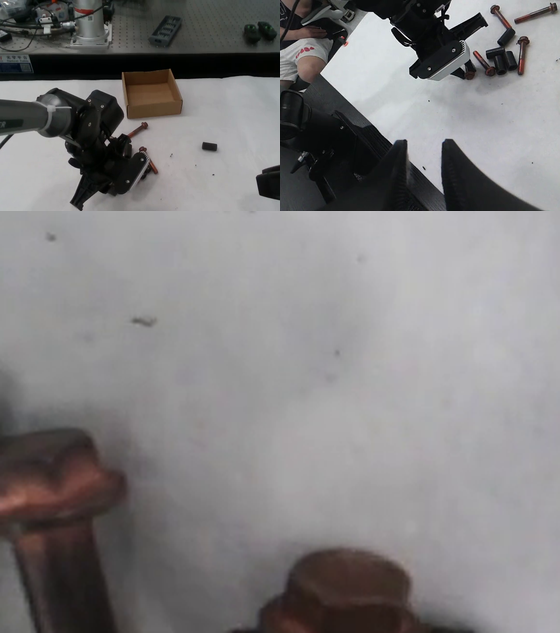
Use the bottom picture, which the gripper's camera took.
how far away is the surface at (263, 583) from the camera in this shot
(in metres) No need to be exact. About 0.13 metres
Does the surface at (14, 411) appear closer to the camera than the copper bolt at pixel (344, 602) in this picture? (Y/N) N
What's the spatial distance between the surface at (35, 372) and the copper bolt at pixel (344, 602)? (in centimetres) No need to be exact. About 5 centimetres
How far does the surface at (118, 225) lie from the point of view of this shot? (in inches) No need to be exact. About 5 inches
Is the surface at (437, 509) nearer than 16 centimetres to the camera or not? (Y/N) Y
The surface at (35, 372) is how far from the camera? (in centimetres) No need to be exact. About 13 centimetres
